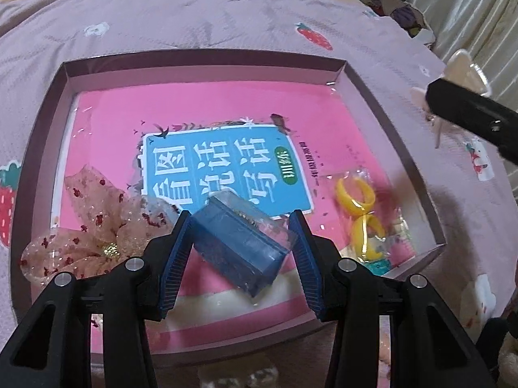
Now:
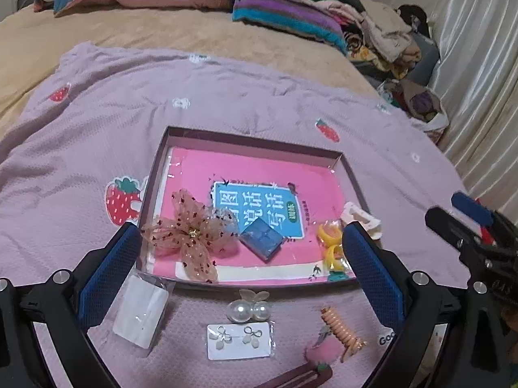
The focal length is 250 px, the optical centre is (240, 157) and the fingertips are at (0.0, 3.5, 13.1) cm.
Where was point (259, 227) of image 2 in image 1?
[230, 212]
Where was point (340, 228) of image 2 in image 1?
[369, 182]
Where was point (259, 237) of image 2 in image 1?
[233, 232]
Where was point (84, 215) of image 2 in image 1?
out of view
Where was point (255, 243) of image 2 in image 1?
[227, 248]
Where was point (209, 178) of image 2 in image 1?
[136, 131]
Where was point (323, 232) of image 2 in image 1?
[345, 193]
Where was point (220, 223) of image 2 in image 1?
[148, 229]
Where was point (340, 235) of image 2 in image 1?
[371, 195]
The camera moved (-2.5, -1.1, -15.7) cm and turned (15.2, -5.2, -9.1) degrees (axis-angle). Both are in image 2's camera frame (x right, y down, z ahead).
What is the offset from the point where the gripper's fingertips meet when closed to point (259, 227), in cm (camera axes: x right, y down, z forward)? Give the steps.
Match in image 1: (230, 212)
Lens distortion: small
With the camera's turn undone = (230, 212) rotated by (-15.2, 5.2, 9.1) degrees = (238, 287)
Parallax in y = 287 − 227 = 60 px
Pixels from centre = 287 − 157 = 130 px
Depth = (focal length × move down − pixels from centre × move ahead) ÷ parallax = (250 × (-1.1) − 130 × (-15.7)) ÷ 60 = (-275 − (-2041)) ÷ 60 = 1766 ÷ 60 = 29.4 cm
Right of the camera ≈ 2.4 cm
Down from the camera ≈ 8.5 cm
Offset = (right, down, depth) − fingertips = (2.4, 8.5, 29.4) − (0.0, 3.5, 13.1) = (2.4, 5.0, 16.3) cm
Would the fingertips close on that exact spot? no
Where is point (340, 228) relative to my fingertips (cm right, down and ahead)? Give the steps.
Match in image 1: (369, 182)
Lens distortion: significant, but it mostly cancels in the depth
With the camera's turn undone = (369, 182) rotated by (-15.2, 5.2, 9.1) degrees = (399, 281)
Parallax in x = 399 − 340 = 59 px
Pixels from centre = 399 − 240 = 159 px
Depth = (focal length × move right − pixels from centre × move ahead) ÷ parallax = (250 × (-2.5) − 159 × (-15.7)) ÷ 59 = (-625 − (-2496.3)) ÷ 59 = 1871.3 ÷ 59 = 31.7 cm
Right of the camera ≈ 13.9 cm
Down from the camera ≈ 9.8 cm
Offset = (right, down, depth) − fingertips = (13.9, 9.8, 31.7) − (0.0, 3.5, 13.1) = (13.9, 6.3, 18.6) cm
Would the fingertips close on that exact spot? no
